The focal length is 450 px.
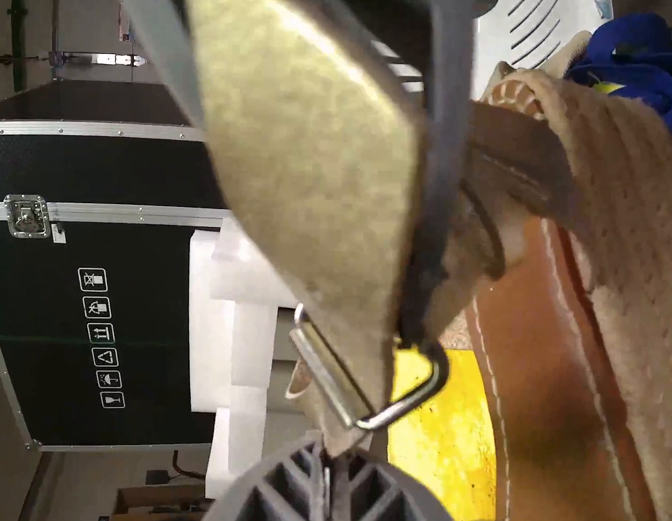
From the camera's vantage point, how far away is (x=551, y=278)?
0.128 m

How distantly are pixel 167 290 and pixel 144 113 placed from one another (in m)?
0.441

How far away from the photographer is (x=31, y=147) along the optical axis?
3.040ft

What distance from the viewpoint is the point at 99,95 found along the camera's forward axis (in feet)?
4.242

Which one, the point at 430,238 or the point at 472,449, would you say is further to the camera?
the point at 472,449

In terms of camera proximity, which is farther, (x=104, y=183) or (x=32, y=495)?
(x=32, y=495)

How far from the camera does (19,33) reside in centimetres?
237.9

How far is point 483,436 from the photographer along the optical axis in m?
0.204

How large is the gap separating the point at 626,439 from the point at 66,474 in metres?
3.402

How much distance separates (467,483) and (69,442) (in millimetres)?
1520

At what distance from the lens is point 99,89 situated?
1.384m

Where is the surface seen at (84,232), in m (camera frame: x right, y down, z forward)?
(-0.602, -0.079, 1.034)

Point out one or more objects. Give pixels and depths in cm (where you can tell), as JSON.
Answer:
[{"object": "small metal buckle", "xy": [329, 373]}, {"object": "yellow cloth", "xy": [438, 446], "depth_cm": 25.6}, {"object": "braided jute sole", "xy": [648, 322], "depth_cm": 10.0}]

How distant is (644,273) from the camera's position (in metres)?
0.105

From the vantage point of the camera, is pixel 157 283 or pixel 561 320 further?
pixel 157 283

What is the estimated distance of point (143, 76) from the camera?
8.688 feet

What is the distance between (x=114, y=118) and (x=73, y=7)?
6.987 feet

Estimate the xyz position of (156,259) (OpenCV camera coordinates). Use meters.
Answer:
(-0.447, -0.010, 1.098)
